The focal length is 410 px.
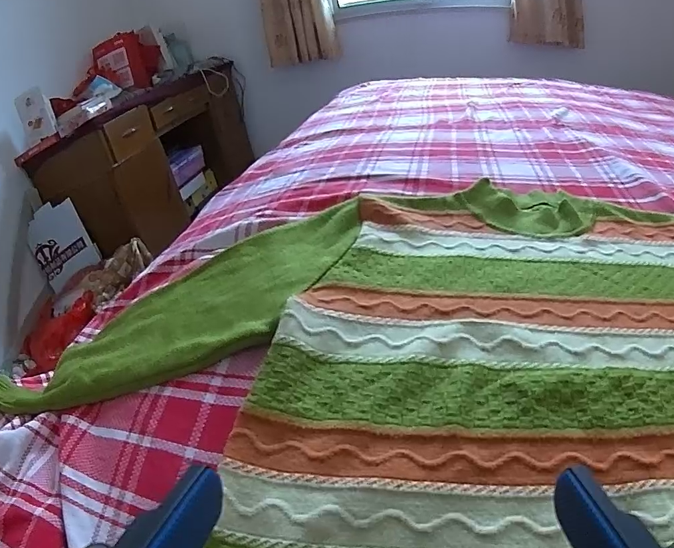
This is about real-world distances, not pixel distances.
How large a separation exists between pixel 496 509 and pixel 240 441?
139mm

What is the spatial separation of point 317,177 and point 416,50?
5.930 ft

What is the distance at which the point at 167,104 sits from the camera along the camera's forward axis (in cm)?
161.8

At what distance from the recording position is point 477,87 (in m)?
1.033

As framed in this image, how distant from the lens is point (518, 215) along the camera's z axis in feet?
1.196

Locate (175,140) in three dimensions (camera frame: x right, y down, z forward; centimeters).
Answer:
(-85.0, -72.5, 194.7)

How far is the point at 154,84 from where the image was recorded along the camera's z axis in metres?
1.734

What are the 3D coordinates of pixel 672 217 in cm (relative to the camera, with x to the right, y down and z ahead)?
(34.0, -7.9, 31.5)

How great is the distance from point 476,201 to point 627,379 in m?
0.244

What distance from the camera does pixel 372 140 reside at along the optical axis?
63.1cm

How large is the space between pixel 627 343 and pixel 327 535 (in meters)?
0.214

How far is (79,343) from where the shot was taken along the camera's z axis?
0.343m

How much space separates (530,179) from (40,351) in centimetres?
162.9

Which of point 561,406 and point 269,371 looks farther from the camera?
point 269,371

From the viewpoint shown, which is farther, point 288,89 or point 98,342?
point 288,89

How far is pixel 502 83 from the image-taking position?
105.8 centimetres

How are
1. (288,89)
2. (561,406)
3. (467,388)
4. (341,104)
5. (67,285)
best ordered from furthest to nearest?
(288,89), (67,285), (341,104), (467,388), (561,406)

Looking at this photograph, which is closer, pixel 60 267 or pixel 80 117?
pixel 80 117

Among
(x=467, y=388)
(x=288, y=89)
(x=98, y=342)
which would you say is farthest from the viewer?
(x=288, y=89)

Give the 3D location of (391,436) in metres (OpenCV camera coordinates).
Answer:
(0.028, 0.083, 0.196)

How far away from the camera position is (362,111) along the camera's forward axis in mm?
888

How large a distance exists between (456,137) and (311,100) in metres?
1.775

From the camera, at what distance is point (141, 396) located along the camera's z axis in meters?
0.259
